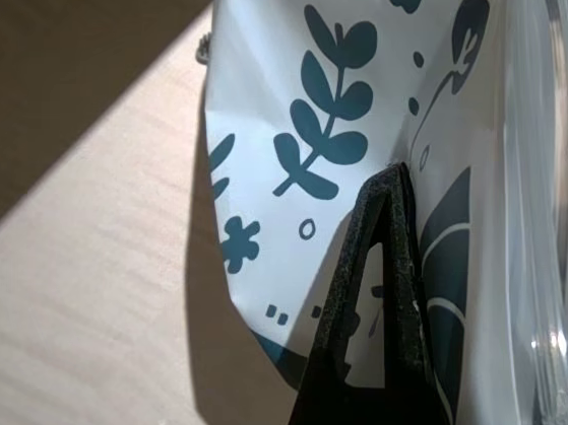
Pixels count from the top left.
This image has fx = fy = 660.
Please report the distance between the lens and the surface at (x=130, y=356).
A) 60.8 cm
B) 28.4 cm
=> B) 28.4 cm
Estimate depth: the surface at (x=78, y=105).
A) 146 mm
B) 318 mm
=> B) 318 mm
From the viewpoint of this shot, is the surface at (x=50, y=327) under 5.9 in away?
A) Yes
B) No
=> B) No
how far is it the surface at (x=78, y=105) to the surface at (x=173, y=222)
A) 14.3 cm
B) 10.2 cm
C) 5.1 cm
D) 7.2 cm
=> D) 7.2 cm
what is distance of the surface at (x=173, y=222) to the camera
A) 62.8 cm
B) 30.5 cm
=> B) 30.5 cm
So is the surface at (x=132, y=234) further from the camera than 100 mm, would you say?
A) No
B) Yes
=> B) Yes
